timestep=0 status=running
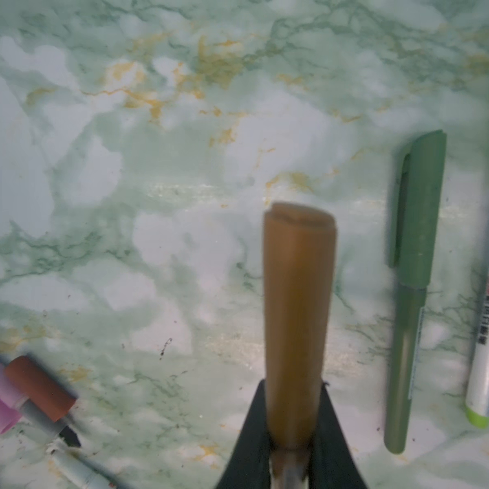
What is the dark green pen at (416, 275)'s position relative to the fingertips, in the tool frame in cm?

5.5 cm to the right; 2.4 cm up; 3.2 cm forward

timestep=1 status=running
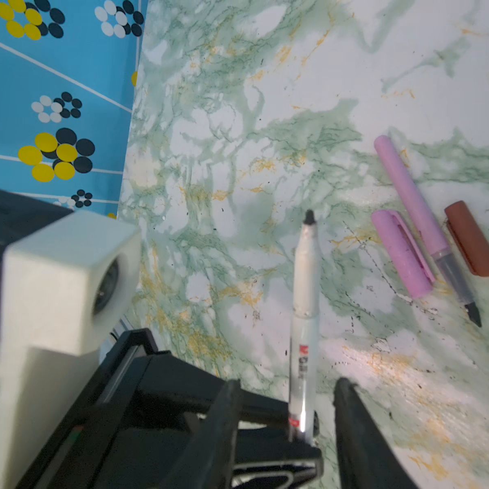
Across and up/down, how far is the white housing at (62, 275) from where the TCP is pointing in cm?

5.2 cm to the left; 5.1 cm up

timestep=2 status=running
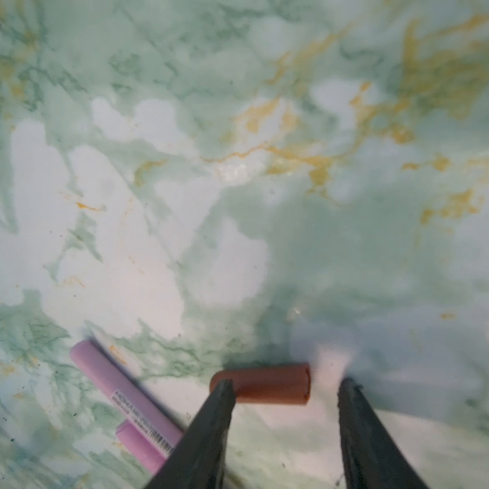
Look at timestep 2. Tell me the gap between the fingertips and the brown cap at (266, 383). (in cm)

About 0.9 cm

